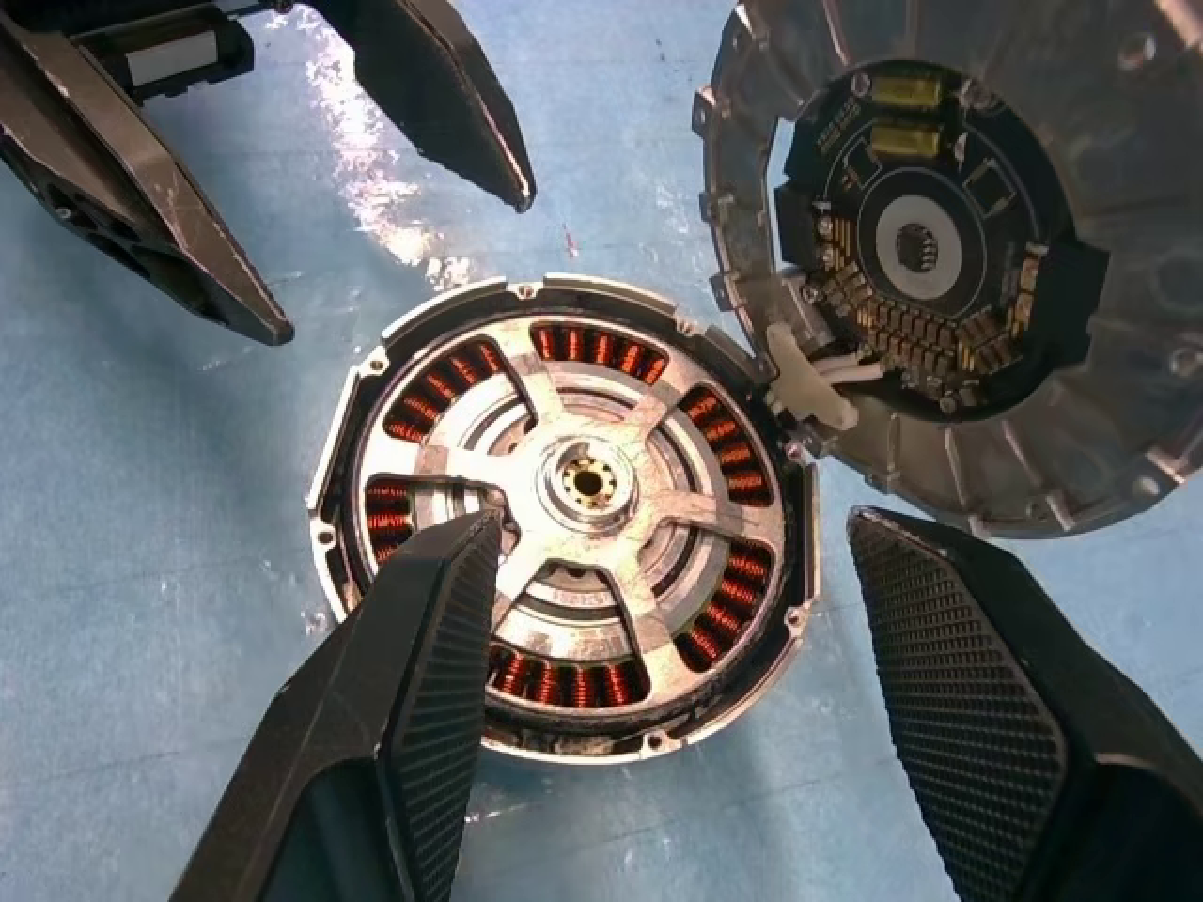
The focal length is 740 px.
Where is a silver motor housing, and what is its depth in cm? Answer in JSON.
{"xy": [562, 547], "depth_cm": 12.7}
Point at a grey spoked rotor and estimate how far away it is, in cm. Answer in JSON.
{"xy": [585, 485], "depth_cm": 13.5}
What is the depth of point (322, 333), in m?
0.179
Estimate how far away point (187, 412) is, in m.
0.163
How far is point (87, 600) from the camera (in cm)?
14.4
